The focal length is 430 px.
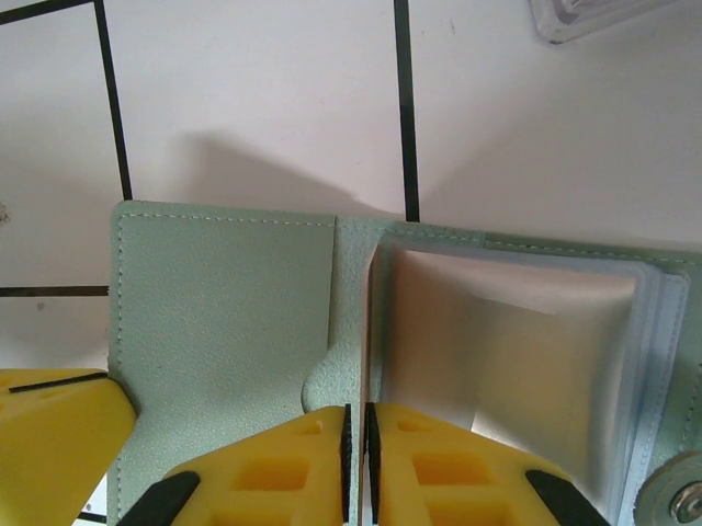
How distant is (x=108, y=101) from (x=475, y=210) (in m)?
0.130

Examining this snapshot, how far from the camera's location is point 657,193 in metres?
0.108

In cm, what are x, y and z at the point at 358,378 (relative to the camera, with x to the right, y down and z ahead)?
(0.2, 3.3, 12.9)

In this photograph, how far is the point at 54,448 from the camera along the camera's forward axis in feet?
0.310

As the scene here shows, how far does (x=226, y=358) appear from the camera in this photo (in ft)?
0.398

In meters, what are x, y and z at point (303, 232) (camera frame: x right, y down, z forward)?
(-0.013, -0.010, 0.122)

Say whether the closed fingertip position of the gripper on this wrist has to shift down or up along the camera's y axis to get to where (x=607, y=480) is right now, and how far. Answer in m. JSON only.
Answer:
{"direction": "down", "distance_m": 0.018}

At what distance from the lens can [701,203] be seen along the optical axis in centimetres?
10.6

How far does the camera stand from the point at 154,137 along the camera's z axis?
14.7cm

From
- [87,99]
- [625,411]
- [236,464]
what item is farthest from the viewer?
[87,99]

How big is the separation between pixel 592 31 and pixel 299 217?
8.9cm

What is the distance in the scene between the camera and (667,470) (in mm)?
84

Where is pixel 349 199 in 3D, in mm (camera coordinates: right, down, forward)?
(0, -20, 131)

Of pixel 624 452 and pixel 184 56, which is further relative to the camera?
pixel 184 56

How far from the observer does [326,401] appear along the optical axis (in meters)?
0.129

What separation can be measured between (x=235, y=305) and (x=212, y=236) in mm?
20

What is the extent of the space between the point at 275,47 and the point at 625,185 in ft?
0.345

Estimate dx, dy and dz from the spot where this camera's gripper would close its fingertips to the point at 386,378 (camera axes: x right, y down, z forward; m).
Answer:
(0.008, -0.002, 0.034)

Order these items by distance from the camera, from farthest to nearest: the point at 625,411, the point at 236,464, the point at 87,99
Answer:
the point at 87,99 > the point at 625,411 > the point at 236,464

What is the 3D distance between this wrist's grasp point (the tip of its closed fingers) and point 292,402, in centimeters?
4.0

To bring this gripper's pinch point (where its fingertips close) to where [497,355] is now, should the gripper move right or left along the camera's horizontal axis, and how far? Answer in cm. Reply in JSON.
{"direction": "right", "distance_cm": 3.6}

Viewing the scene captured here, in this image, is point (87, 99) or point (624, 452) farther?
point (87, 99)

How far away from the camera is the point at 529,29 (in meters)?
0.110

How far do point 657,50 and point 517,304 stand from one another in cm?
7.0

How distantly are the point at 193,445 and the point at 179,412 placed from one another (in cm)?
1.1

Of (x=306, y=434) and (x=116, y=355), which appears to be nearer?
(x=306, y=434)

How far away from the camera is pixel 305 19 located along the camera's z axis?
0.126 metres
